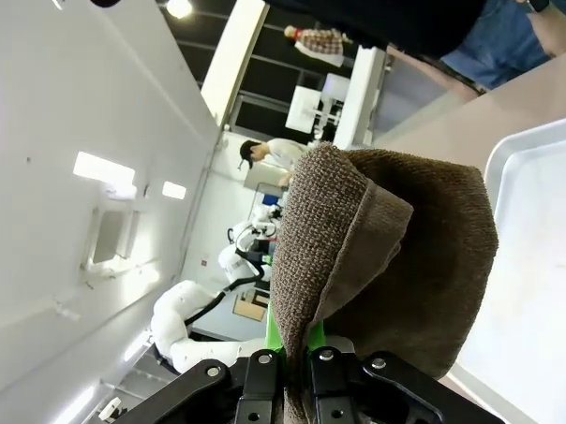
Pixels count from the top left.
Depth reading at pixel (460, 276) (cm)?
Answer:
14.0 cm
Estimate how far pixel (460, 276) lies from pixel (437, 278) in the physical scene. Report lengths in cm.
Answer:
1.1 cm
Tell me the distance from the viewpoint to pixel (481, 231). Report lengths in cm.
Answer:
13.3 cm
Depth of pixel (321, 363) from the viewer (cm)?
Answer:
10.0 cm
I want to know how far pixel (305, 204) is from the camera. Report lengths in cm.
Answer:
11.3 cm
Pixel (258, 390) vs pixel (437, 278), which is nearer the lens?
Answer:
pixel (258, 390)
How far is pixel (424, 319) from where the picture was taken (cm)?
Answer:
14.7 cm
